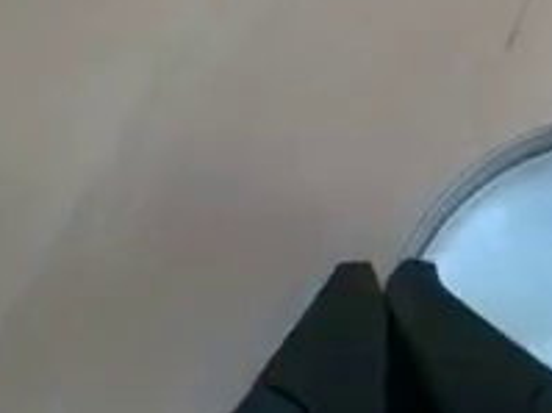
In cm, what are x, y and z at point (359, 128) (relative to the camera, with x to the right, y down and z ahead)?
(1.8, -1.7, 19.6)

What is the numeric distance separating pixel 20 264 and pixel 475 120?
10.6 centimetres

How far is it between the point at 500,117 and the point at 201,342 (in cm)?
8.8

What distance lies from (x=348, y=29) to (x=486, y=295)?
0.303ft

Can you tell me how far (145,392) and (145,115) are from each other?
0.054 meters

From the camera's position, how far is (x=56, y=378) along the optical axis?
170 mm

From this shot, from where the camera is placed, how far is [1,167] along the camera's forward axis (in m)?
0.166

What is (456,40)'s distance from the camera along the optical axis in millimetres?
206

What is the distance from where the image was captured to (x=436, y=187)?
204 mm

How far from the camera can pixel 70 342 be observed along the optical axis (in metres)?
0.171

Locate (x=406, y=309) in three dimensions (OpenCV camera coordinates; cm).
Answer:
(1.3, 1.0, 9.3)

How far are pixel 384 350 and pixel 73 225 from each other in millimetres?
100

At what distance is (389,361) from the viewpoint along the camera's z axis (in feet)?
0.288

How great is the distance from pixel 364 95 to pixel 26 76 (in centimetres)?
7.2

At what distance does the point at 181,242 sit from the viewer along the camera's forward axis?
0.180 m

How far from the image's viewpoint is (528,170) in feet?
0.399

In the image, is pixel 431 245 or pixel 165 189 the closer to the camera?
pixel 431 245

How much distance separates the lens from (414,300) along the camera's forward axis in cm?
9.6

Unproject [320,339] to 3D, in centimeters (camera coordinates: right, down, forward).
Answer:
(0.4, 1.2, 8.5)
